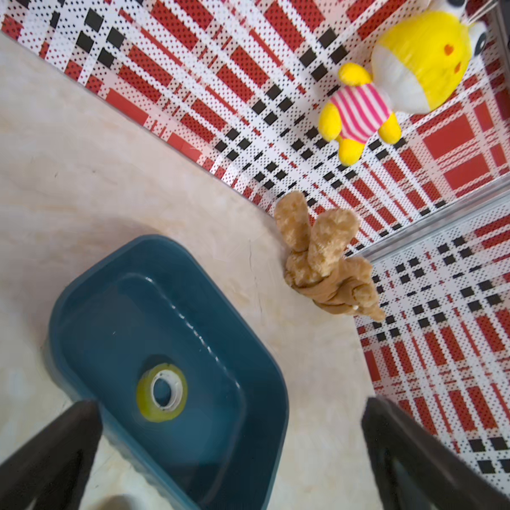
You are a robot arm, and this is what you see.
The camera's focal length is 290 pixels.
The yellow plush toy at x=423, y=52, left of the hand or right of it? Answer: right
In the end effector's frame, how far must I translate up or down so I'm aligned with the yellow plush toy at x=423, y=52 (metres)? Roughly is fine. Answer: 0.13 up
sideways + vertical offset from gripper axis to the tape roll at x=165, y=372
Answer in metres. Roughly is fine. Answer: 0.07 to the left, 0.15 down
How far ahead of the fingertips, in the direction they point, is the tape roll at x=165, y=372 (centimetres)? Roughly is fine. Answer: 15
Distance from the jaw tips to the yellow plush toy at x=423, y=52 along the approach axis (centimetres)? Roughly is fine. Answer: 34
